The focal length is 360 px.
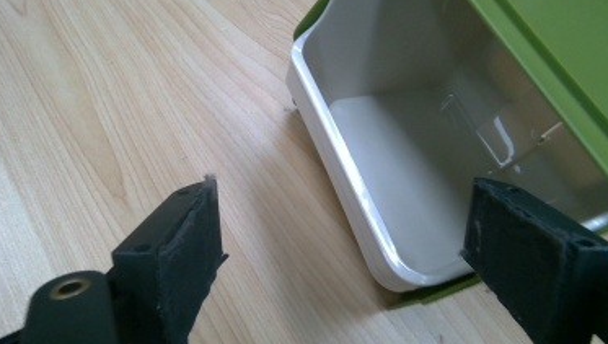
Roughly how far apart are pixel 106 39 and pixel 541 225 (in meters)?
0.26

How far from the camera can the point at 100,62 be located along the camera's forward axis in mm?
226

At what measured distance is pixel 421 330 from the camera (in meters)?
0.19

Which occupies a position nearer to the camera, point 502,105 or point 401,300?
point 401,300

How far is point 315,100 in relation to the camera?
0.17 m

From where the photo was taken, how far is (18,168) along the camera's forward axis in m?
0.18

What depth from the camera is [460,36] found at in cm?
22.7

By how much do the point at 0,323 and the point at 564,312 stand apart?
201 millimetres

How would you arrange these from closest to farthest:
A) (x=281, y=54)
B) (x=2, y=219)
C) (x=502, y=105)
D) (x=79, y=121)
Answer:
(x=2, y=219)
(x=79, y=121)
(x=502, y=105)
(x=281, y=54)

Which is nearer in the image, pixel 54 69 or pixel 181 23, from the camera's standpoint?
pixel 54 69

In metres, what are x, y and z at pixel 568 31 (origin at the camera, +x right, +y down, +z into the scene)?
(0.089, -0.047, 0.116)

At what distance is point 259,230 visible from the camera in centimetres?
19.6

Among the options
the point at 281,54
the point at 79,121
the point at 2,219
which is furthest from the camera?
the point at 281,54

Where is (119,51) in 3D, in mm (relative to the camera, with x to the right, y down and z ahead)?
(-120, -79, 234)

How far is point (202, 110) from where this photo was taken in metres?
0.23

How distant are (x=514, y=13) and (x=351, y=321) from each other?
15.5cm

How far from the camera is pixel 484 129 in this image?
0.817 ft

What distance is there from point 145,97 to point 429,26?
0.593 ft

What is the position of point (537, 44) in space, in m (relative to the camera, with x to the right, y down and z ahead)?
(0.077, -0.042, 0.114)

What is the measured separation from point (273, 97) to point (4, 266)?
6.69 inches

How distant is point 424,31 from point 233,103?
130 mm

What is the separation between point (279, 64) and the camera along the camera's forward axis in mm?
262

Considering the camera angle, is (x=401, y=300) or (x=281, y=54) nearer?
(x=401, y=300)
